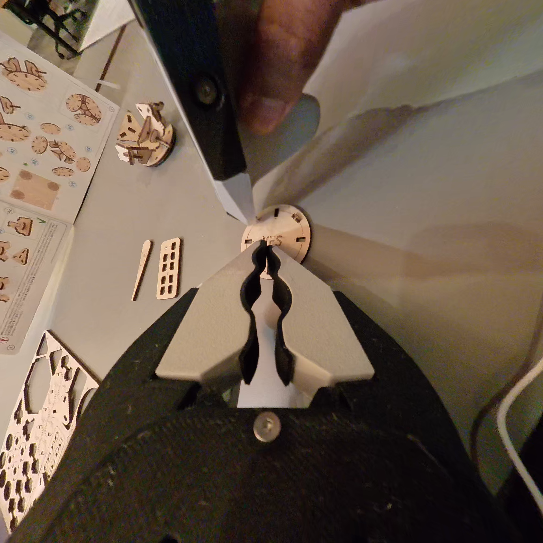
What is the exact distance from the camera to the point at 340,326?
0.261 ft

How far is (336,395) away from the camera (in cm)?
6.0

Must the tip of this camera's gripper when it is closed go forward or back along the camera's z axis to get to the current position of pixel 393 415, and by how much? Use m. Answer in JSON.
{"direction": "back", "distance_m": 0.097}

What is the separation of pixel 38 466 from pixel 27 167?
339 mm

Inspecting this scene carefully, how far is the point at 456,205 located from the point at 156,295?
219 mm

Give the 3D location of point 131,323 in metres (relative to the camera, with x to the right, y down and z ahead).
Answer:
(-0.131, 0.048, 0.213)

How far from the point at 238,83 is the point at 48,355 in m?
0.35

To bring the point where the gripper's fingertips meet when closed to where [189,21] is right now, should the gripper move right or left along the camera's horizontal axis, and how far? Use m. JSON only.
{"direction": "left", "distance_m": 0.017}

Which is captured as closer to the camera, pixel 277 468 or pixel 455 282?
pixel 277 468

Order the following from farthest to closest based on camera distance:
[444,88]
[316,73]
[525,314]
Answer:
[316,73]
[444,88]
[525,314]

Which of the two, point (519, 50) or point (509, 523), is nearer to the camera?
point (509, 523)

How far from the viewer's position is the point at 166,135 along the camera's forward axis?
0.24 meters

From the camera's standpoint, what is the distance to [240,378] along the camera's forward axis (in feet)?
0.24

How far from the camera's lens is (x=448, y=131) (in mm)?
121

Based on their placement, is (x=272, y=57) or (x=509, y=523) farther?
(x=272, y=57)

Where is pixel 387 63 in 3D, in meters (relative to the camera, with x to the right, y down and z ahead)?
(0.074, -0.133, 0.146)

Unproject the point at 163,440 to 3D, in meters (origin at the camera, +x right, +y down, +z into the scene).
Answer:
(-0.023, 0.036, 0.048)

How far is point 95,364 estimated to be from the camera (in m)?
0.23

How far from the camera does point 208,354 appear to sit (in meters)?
0.07

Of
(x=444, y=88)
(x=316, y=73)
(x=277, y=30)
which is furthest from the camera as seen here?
(x=316, y=73)

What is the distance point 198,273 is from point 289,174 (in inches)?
4.12

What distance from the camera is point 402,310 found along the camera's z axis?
4.51 inches

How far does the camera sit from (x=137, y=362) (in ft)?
0.22

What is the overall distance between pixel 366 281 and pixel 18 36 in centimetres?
663.4

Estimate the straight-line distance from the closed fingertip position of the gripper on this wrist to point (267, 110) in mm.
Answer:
82

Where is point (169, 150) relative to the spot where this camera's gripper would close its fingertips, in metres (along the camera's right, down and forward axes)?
(-0.107, -0.113, 0.087)

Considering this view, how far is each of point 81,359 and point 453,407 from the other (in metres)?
0.31
